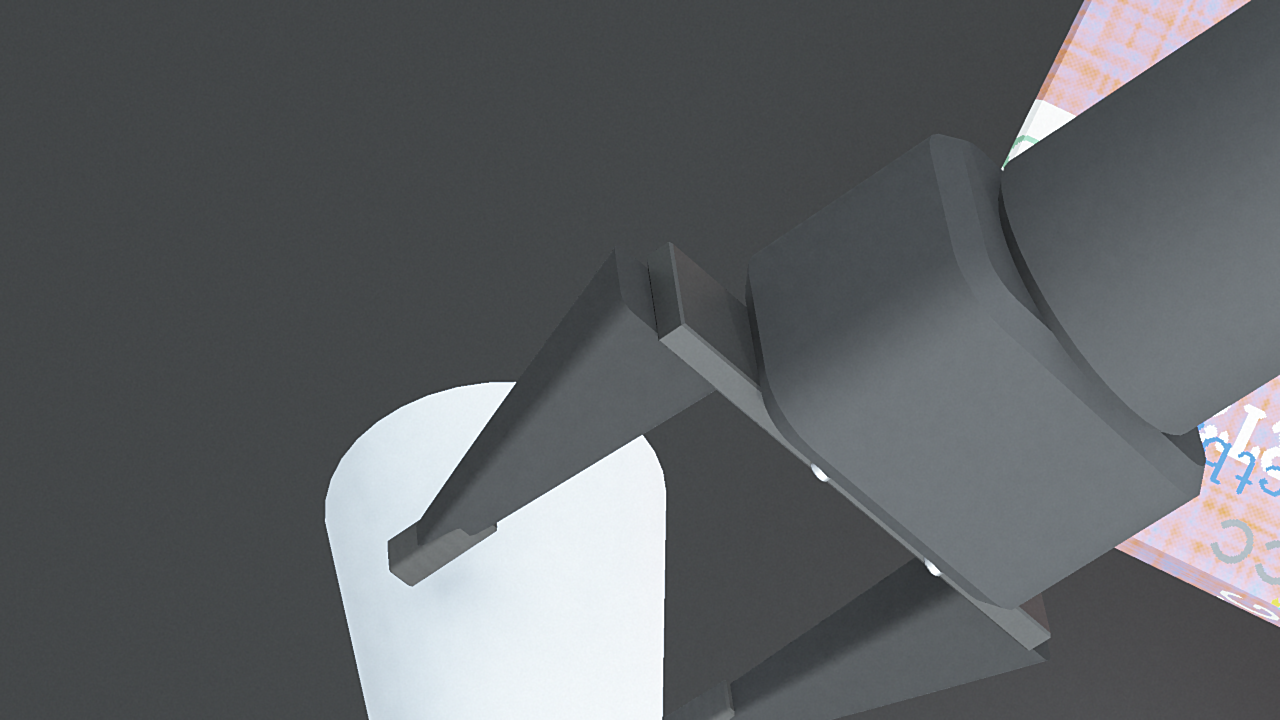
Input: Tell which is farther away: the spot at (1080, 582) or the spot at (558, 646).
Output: It would be the spot at (1080, 582).
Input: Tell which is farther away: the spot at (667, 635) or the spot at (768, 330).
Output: It would be the spot at (667, 635).
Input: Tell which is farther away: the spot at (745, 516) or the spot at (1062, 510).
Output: It would be the spot at (745, 516).
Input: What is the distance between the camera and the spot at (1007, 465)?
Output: About 733 mm.
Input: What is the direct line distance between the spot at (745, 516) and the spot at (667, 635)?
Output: They're about 71 mm apart.
